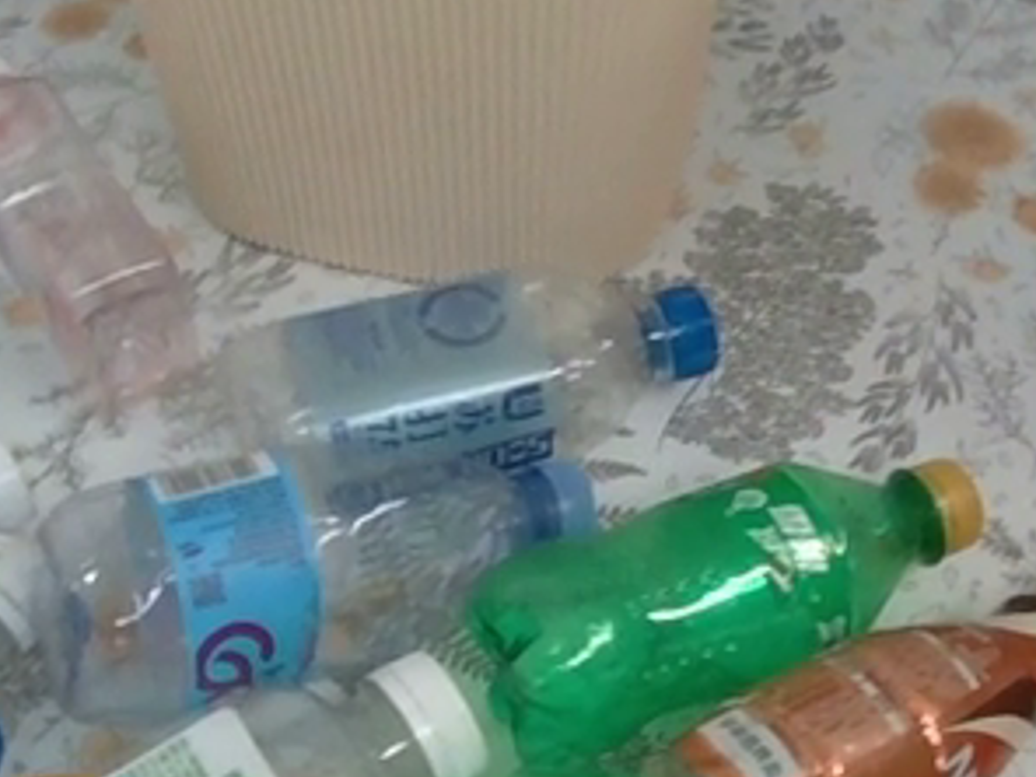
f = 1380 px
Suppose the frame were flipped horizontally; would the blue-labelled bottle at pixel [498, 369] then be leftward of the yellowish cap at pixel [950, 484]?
no
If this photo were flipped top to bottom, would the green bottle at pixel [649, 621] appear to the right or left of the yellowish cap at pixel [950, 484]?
left
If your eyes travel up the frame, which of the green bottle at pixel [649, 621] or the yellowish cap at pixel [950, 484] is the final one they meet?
the yellowish cap
